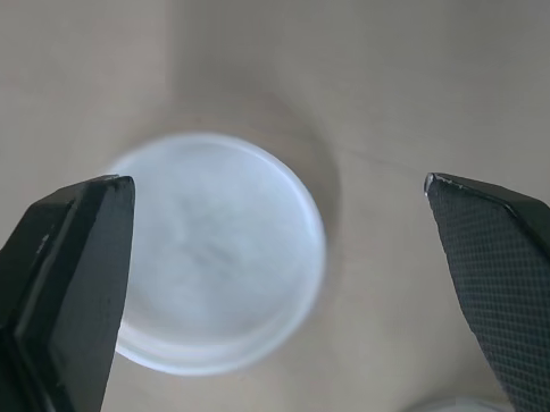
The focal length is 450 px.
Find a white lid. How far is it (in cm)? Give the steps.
Position in the image: (228, 247)
Endpoints: (216, 134), (222, 371)
Apparent span = sqrt((222 - 216)^2 + (371 - 134)^2) = 237 px
Actual span ≈ 6.6 cm
Depth = focal length * actual span / apparent span = 450 * 6.6 / 237 = 12.5 cm
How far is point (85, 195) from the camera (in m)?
0.078
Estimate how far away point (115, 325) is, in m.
0.083
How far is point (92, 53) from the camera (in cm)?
11.5
